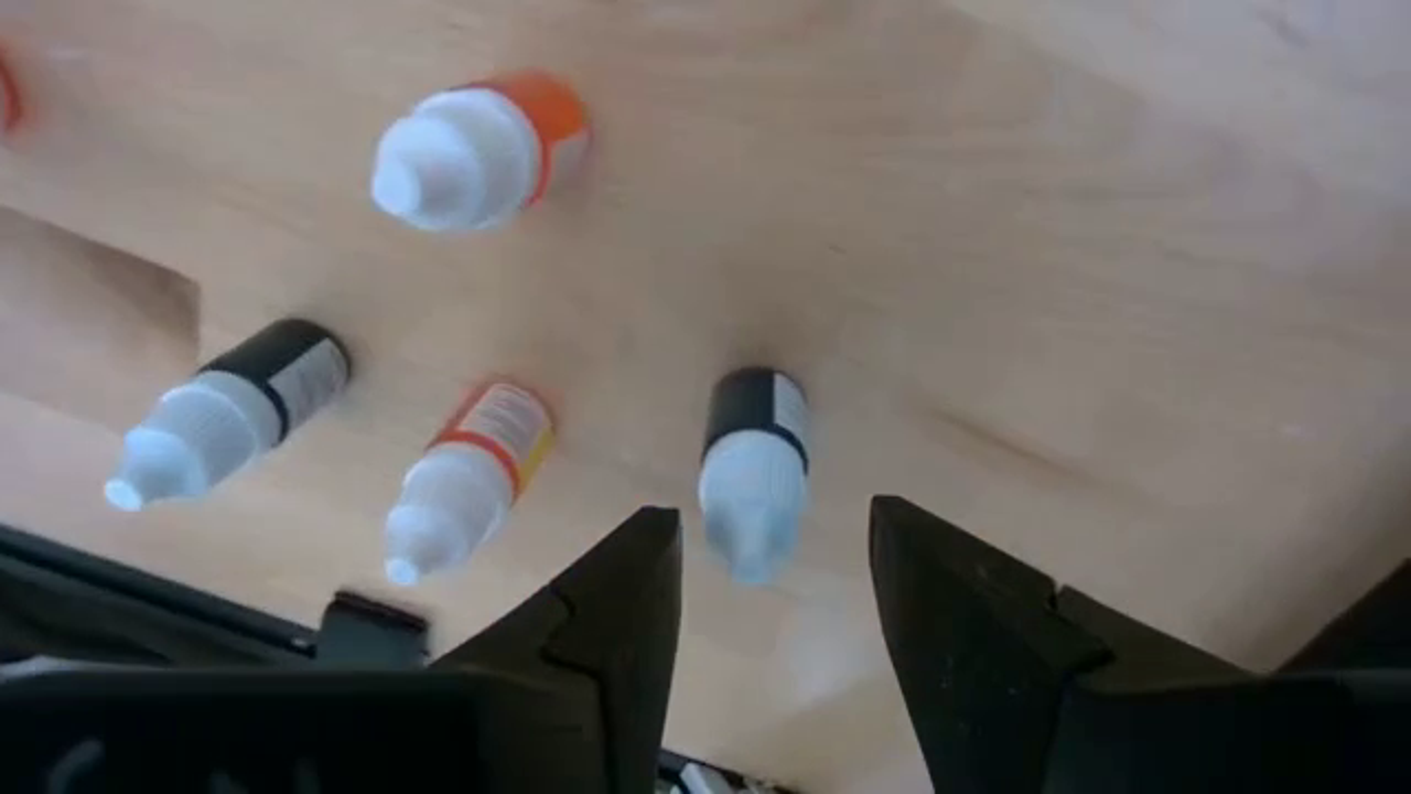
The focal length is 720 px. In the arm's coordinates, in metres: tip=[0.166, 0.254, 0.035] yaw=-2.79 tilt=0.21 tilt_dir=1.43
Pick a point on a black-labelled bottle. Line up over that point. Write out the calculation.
Black-labelled bottle: at (755, 462)
Going straight down, the gripper lands at: (777, 522)
Offset right in the image ≈ -0.005 m
Offset up in the image ≈ 0.008 m
Image right, in the arm's axes = (cos(yaw), sin(yaw)) = (cos(-2.79), sin(-2.79)) = (-0.939, -0.344)
Image up, in the arm's axes = (-sin(yaw), cos(yaw)) = (0.344, -0.939)
Move = offset right × image right + offset up × image up = -0.005 × (-0.939, -0.344) + 0.008 × (0.344, -0.939) = (0.007, -0.006) m
New position = tip + move = (0.166, 0.254) + (0.007, -0.006) = (0.173, 0.248) m
Length of the move = √(0.007² + (-0.006)²) = 0.009 m
Already lined up (within 0.02 m)? 0.009 < 0.02, so yes
